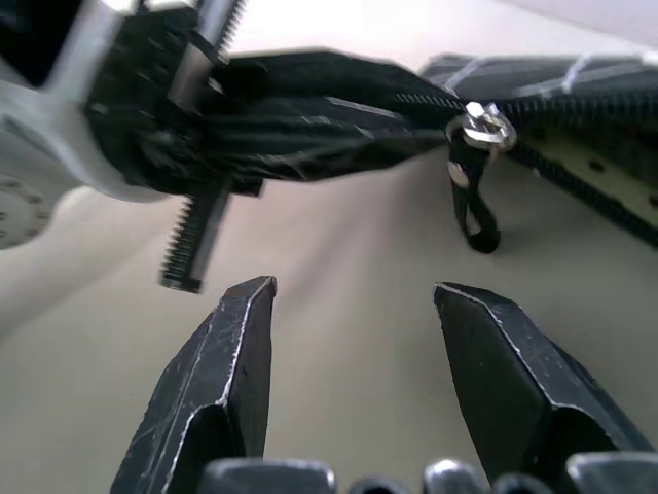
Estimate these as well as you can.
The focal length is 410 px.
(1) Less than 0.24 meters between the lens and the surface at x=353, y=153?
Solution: yes
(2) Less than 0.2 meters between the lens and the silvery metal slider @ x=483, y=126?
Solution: yes
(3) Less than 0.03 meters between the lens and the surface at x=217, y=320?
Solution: no
